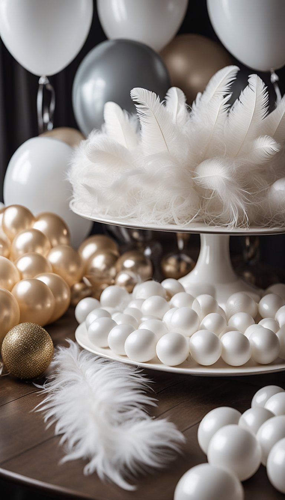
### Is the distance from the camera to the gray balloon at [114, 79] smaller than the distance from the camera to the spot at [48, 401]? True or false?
False

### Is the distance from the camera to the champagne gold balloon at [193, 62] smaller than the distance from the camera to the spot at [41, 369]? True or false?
False

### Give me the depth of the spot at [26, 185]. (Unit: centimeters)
The depth is 178.5 centimeters.

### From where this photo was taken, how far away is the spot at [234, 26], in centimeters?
Maybe 178.4 centimeters.

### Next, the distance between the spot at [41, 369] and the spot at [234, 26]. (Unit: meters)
Somewhere around 0.912 meters.

